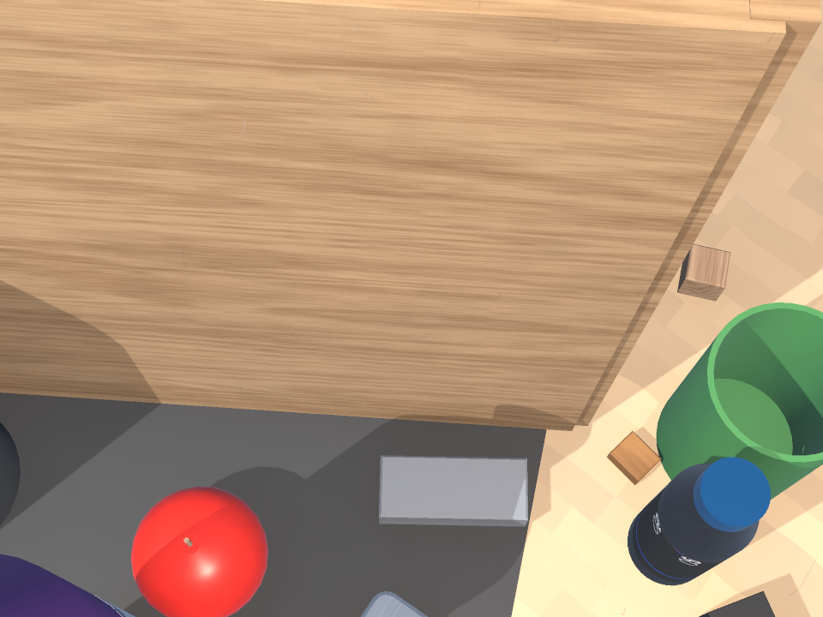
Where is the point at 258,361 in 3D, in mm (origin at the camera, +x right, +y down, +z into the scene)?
(-74, 25, 567)

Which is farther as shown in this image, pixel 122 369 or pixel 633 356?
pixel 633 356

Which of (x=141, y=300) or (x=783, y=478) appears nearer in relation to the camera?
(x=141, y=300)

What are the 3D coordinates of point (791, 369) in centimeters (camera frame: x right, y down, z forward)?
(19.7, 3.2, 61.0)

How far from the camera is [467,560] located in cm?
62.1

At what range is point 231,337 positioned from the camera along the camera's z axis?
0.54m

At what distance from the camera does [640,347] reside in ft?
2.18

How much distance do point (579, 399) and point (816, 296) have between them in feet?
0.59

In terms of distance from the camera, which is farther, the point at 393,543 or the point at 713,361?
the point at 393,543

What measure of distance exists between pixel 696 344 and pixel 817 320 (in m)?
0.12

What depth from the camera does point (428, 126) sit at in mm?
345

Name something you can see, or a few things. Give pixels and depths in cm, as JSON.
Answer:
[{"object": "bottle", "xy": [699, 520], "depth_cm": 51.7}, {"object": "block", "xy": [453, 491], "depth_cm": 61.3}]

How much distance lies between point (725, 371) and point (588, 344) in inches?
6.33

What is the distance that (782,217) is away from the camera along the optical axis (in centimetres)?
69.5

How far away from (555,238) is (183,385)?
10.65 inches

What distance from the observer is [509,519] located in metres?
0.61

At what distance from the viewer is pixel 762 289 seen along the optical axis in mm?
678

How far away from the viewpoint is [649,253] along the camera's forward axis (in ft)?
1.37
